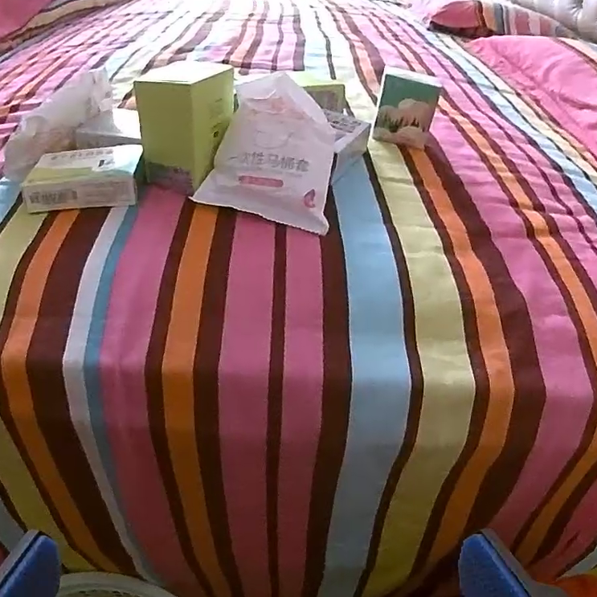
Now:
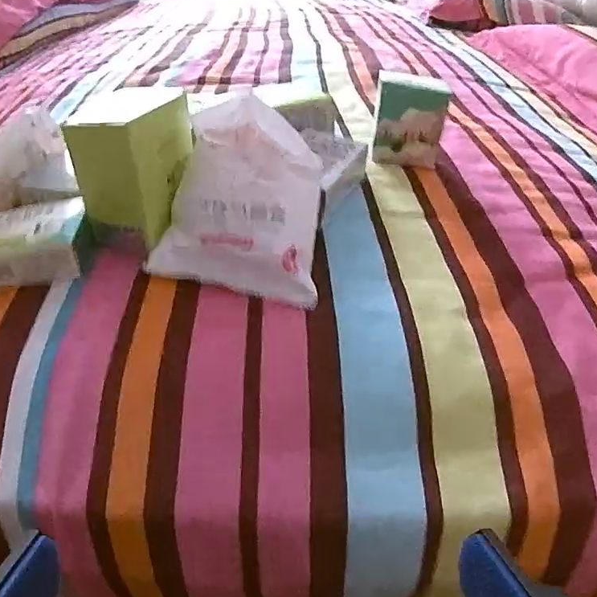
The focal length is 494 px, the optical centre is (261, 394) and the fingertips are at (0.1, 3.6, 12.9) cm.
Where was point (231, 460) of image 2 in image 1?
[263, 335]
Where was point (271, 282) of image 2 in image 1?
[294, 214]
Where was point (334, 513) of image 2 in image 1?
[342, 375]
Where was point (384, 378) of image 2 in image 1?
[379, 286]
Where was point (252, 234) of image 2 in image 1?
[282, 178]
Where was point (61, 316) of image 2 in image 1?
[121, 231]
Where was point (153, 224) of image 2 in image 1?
[199, 167]
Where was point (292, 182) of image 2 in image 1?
[315, 143]
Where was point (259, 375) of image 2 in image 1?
[285, 278]
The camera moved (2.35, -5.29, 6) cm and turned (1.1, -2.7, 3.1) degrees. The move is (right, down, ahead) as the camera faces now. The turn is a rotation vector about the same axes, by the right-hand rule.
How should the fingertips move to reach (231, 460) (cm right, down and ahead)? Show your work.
In image 1: (263, 335)
Lens distortion: small
Without the rotation = (263, 335) rotated by (-1.1, 2.7, -3.1) degrees = (283, 344)
Parallax in y = 344 - 460 = -116 px
Pixels from centre = 344 - 394 = -50 px
Depth = (focal length * move down - pixels from centre * move ahead) / parallax = (494 * (-5.29) - (-50) * 6) / (-116) = (-2613.26 - (-300)) / (-116) = -2313.26 / (-116) = 19.9 cm
Right of the camera = (x - centre x) * depth / focal length = (231 - 261) * 19.9 / 494 = -1.2 cm
Down from the camera = (y - centre y) * depth / focal length = (460 - 394) * 19.9 / 494 = 2.7 cm
Offset = (right, down, depth) - fingertips = (-1.2, 2.7, 19.9) - (0.1, 3.6, 12.9) = (-1.3, -0.9, 7.0) cm
Would the fingertips close on that exact spot? no
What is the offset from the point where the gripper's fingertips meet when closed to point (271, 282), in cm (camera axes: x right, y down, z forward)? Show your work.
In image 1: (294, 214)
Lens distortion: too large to triangulate
Estimated depth ≈ 23.4 cm
Right of the camera = (x - centre x) * depth / focal length = (271 - 261) * 23.4 / 494 = 0.5 cm
Down from the camera = (y - centre y) * depth / focal length = (282 - 394) * 23.4 / 494 = -5.3 cm
Offset = (right, down, depth) - fingertips = (0.5, -5.3, 23.4) - (0.1, 3.6, 12.9) = (0.4, -8.9, 10.5) cm
Would the fingertips close on that exact spot? no
